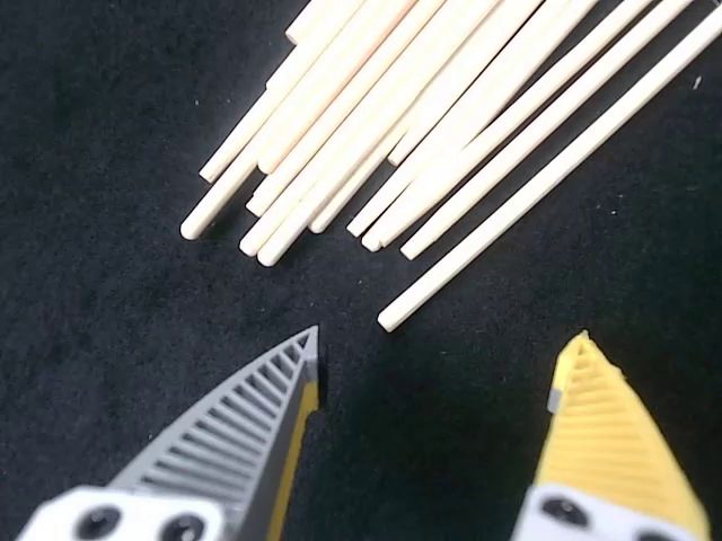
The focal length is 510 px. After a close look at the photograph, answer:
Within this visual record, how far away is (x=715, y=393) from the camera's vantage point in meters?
0.13

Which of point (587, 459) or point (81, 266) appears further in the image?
point (81, 266)

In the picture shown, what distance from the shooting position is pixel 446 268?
0.14m

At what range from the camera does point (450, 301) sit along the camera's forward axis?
145 mm

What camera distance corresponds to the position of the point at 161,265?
0.535ft

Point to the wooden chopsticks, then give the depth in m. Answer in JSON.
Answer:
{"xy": [429, 135], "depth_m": 0.148}

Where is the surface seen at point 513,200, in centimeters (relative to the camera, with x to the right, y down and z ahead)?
(4.5, -1.8, 14.1)

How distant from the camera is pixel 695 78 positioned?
143 millimetres

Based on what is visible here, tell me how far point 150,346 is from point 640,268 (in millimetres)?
143

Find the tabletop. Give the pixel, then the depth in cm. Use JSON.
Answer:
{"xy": [103, 225], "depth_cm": 16.9}

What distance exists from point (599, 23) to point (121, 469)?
0.19 meters

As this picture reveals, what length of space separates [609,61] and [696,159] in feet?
0.12

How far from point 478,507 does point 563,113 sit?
10.9cm

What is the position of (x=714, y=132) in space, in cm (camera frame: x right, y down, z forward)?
(10.0, -3.6, 14.0)

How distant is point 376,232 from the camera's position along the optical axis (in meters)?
0.15

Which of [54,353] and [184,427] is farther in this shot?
[54,353]

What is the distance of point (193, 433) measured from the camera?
0.312 feet

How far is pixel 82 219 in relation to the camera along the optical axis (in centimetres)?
17.1

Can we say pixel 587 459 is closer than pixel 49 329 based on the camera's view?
Yes
